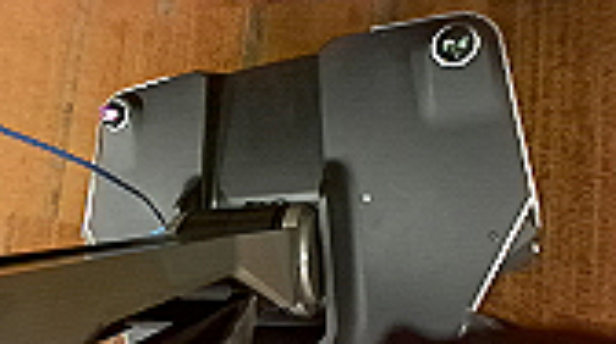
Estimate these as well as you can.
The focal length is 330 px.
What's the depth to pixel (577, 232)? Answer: roughly 579 mm
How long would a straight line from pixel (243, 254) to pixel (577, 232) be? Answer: roughly 616 mm
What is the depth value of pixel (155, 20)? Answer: roughly 918 mm
